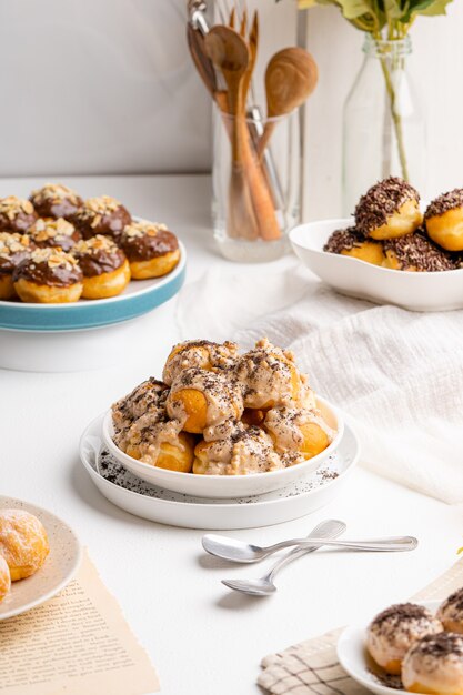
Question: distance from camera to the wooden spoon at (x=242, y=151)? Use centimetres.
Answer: about 160.2 centimetres

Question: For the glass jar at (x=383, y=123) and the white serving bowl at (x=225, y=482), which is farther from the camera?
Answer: the glass jar

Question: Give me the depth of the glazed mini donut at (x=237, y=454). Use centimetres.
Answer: about 105.5 centimetres

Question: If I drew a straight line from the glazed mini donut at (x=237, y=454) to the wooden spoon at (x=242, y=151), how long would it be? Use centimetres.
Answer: about 60.1 centimetres

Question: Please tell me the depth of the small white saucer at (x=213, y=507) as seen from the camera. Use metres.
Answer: about 1.059 metres

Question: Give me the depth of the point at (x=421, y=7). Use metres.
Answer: about 1.520 metres

